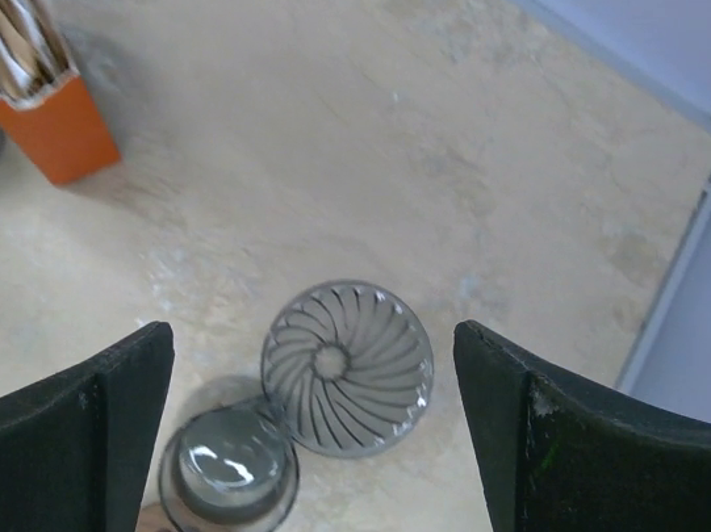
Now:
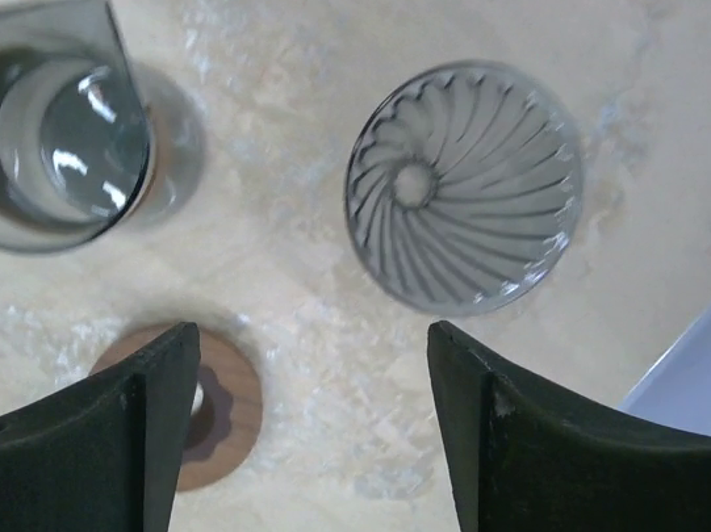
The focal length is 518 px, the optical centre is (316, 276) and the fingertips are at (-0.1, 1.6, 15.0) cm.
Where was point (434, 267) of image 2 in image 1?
[350, 422]
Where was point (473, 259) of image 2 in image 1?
[375, 411]
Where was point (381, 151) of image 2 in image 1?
[295, 335]
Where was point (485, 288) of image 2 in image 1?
[382, 433]
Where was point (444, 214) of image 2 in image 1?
[353, 381]
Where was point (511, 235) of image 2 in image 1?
[397, 389]
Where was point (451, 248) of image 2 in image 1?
[360, 405]
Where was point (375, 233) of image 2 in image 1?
[295, 402]
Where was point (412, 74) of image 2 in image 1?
[314, 282]
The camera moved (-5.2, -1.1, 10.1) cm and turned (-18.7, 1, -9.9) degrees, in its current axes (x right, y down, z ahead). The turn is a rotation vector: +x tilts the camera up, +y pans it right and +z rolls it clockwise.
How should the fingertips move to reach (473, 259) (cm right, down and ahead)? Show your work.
Match in image 1: (375, 411)
Lens distortion: small
Corrected for the turn = (375, 411) rotated by (18.7, -1, 9.9) degrees = (355, 247)
Shift in x = 355 − 473 = -118 px
Pixels from centre = 355 − 316 = 39 px
Depth = (focal length × move right − pixels from centre × move ahead) ÷ shift = (518 × (-5.2) − 39 × 10.1) ÷ (-118) = (-2693.6 − 393.9) ÷ (-118) = -3087.5 ÷ (-118) = 26.2 cm
Right of the camera = (x − centre x) × depth ÷ focal length = (473 − 316) × 26.2 ÷ 518 = 7.9 cm
Down from the camera = (y − centre y) × depth ÷ focal length = (259 − 276) × 26.2 ÷ 518 = -0.9 cm
Offset = (right, down, depth) − fingertips = (7.9, -0.9, 26.2) − (-0.1, 1.6, 15.0) = (8.0, -2.5, 11.2) cm
If I closed now, would that point be between the fingertips? no
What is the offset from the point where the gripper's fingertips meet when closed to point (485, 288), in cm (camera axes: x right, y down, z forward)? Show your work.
Match in image 1: (382, 433)
Lens distortion: small
Corrected for the turn = (382, 433) rotated by (18.7, -1, 9.9) degrees = (358, 268)
Shift in x = 358 − 485 = -127 px
Pixels from centre = 358 − 316 = 42 px
Depth = (focal length × move right − pixels from centre × move ahead) ÷ shift = (518 × (-5.2) − 42 × 10.1) ÷ (-127) = (-2693.6 − 424.2) ÷ (-127) = -3117.8 ÷ (-127) = 24.5 cm
Right of the camera = (x − centre x) × depth ÷ focal length = (485 − 316) × 24.5 ÷ 518 = 8.0 cm
Down from the camera = (y − centre y) × depth ÷ focal length = (288 − 276) × 24.5 ÷ 518 = 0.6 cm
Offset = (right, down, depth) − fingertips = (8.0, 0.6, 24.5) − (-0.1, 1.6, 15.0) = (8.1, -1.0, 9.5) cm
If I closed now, would that point be between the fingertips? no
